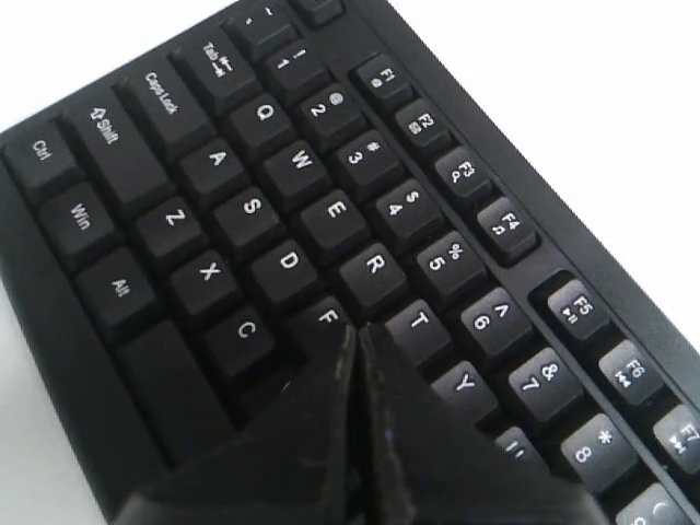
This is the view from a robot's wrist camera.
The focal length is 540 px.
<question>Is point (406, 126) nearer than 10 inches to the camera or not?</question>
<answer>yes</answer>
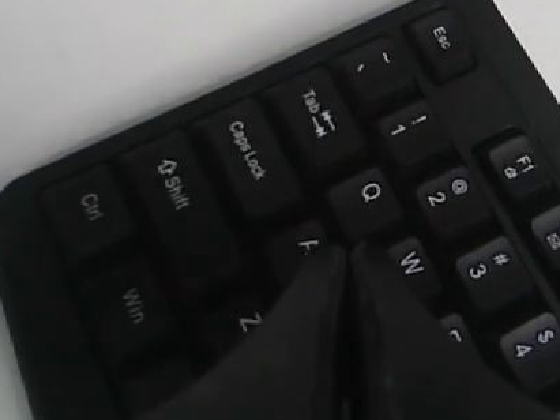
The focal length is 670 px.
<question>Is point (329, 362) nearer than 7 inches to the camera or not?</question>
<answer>yes</answer>
